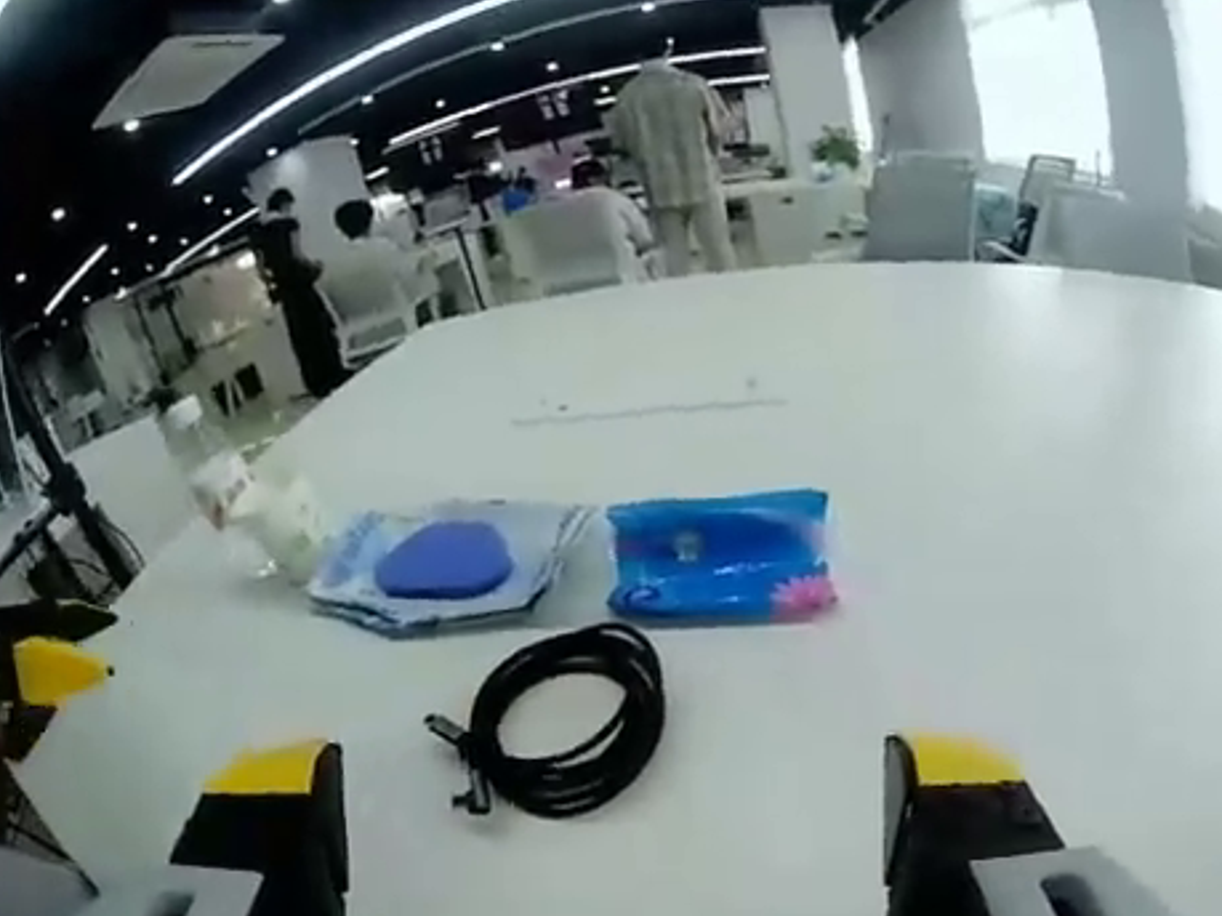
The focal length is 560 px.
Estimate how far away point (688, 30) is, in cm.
385.4
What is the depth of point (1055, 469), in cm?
33.5
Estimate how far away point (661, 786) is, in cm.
22.9
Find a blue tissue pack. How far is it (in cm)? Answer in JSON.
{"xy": [696, 557], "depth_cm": 32.8}
